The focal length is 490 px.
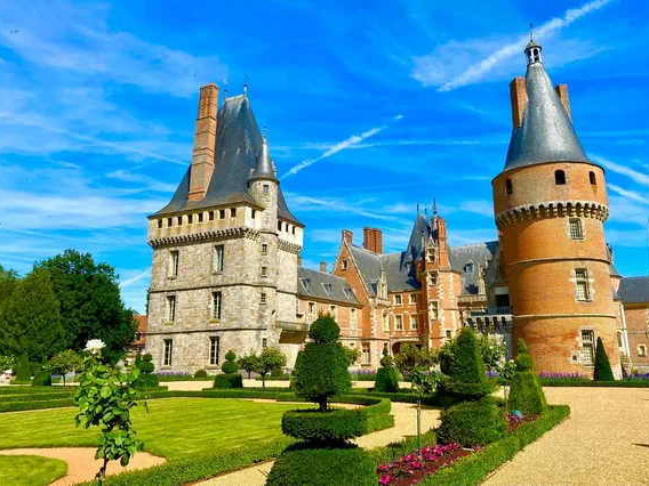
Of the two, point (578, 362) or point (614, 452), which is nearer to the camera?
point (614, 452)

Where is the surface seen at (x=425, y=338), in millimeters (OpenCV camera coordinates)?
(9041, 8536, 43584)

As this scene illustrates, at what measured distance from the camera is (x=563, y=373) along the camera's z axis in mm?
25541

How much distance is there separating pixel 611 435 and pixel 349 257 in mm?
36519

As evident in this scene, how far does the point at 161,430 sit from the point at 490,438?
8.71m

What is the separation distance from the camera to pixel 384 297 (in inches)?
1833

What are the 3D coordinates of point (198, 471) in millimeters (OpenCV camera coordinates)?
(-2150, 3902, 8346)

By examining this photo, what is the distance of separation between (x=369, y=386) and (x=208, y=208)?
55.7 feet

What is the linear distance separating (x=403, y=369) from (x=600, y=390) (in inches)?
372

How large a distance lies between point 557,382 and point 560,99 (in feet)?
56.7

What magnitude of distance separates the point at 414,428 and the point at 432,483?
696 cm

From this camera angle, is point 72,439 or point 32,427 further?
point 32,427

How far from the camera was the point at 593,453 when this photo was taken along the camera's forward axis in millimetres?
9540

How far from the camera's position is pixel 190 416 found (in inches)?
634

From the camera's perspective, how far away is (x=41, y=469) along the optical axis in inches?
365

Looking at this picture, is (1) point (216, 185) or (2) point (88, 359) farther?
(1) point (216, 185)

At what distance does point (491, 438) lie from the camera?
970cm

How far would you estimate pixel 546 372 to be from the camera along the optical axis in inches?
1024

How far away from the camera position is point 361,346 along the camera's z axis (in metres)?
44.8

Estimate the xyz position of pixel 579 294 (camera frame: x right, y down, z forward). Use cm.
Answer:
(1378, 281, 2622)

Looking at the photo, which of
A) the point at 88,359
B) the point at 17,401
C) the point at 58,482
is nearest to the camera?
the point at 88,359

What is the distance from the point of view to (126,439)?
549cm

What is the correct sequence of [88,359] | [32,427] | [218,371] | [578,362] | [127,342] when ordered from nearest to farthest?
[88,359] < [32,427] < [578,362] < [218,371] < [127,342]
